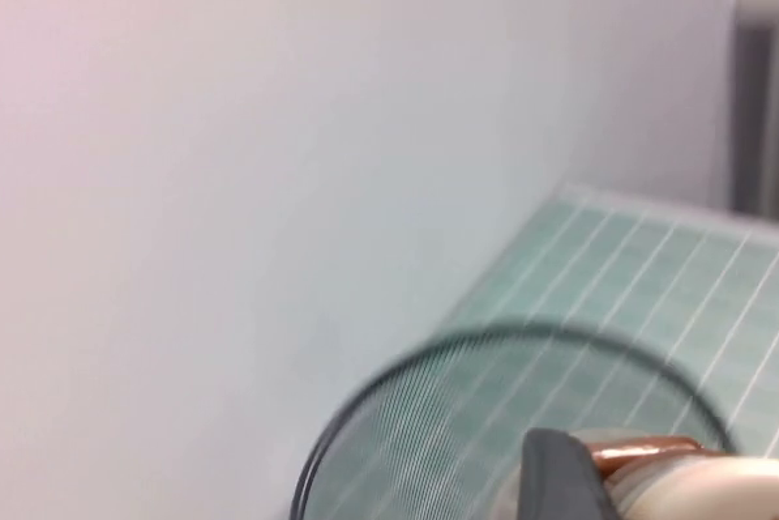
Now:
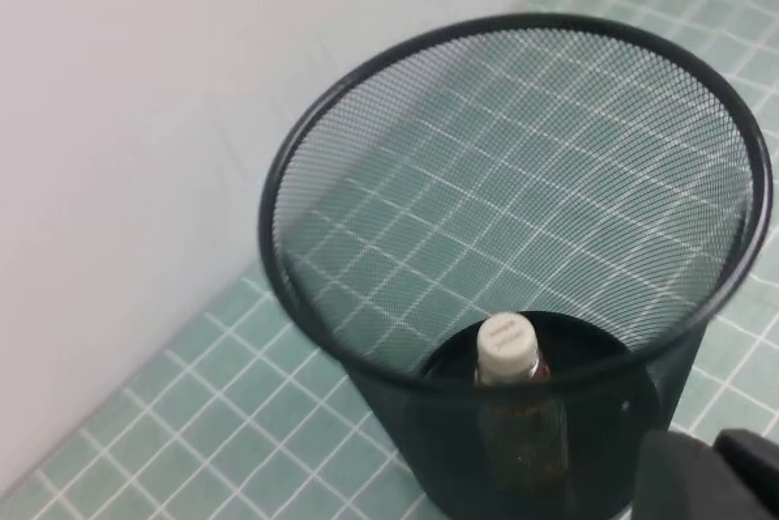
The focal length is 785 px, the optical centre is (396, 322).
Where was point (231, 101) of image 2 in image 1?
[249, 377]
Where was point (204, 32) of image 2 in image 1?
[225, 325]
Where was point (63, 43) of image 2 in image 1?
[105, 357]
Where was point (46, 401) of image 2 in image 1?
out of view
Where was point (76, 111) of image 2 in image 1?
[114, 411]
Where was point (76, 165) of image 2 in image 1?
[112, 457]
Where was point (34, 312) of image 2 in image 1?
out of view
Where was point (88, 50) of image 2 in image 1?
[126, 359]
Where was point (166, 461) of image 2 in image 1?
out of view
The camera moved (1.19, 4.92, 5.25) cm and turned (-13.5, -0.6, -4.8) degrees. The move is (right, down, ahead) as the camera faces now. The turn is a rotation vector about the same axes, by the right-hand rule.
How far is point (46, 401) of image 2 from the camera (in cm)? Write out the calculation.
Same point in image 1: out of view, so can't triangulate
Depth by eye ≈ 63.1 cm
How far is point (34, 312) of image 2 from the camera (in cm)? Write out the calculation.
Same point in image 1: out of view, so can't triangulate
Depth by eye ≈ 57.7 cm
